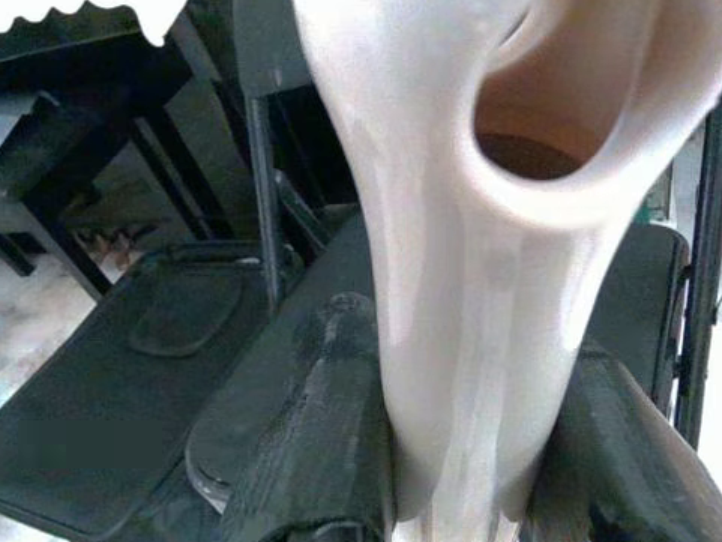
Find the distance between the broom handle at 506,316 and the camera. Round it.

Roughly 2 inches from the viewpoint.

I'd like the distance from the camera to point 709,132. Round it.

Approximately 17 inches.

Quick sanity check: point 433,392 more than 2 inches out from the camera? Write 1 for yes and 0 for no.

1

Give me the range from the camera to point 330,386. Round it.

Around 3 inches.

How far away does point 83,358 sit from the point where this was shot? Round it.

Roughly 38 inches.

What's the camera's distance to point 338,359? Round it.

3 inches or so.

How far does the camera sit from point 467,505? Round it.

About 3 inches.

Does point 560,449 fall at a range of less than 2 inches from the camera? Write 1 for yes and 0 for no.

0

